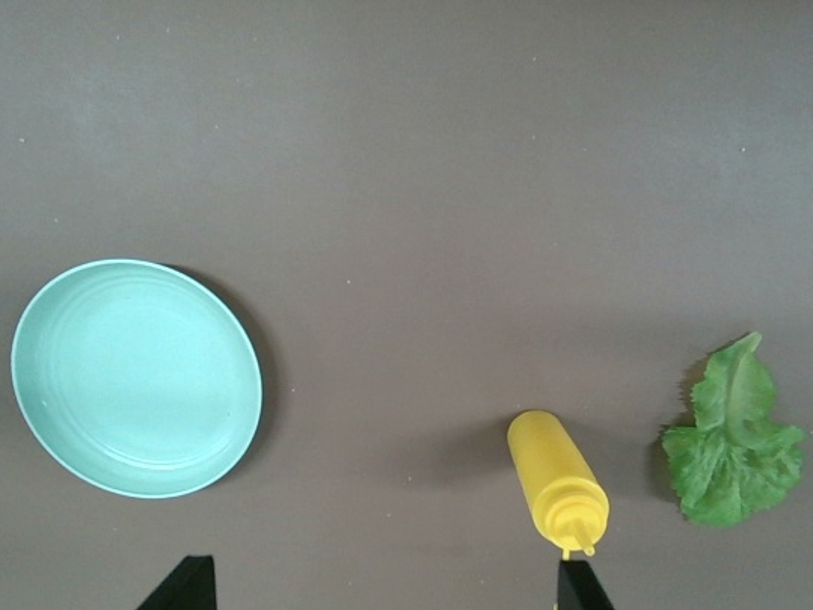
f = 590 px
Question: As the wrist camera sees it, which direction, left or right, takes the gripper away from contact with the green lettuce leaf located at (733, 462)?
[a] right
[b] left
Answer: b

Question: Reading the picture like a line of English text, which of the yellow squeeze bottle located at (566, 497) or the green lettuce leaf located at (733, 462) would you reach last?
[a] the green lettuce leaf
[b] the yellow squeeze bottle
Answer: a

Question: Would the right arm have the shorter reach to the yellow squeeze bottle located at (566, 497), if arms stood at the photo's left and right edges?
[a] yes
[b] no
Answer: a

Question: Stitching this image onto the left end of a panorama, would the mint-green plate located at (136, 379) sit nearer the stitch line than the far edge?
[a] no
[b] yes
Answer: a

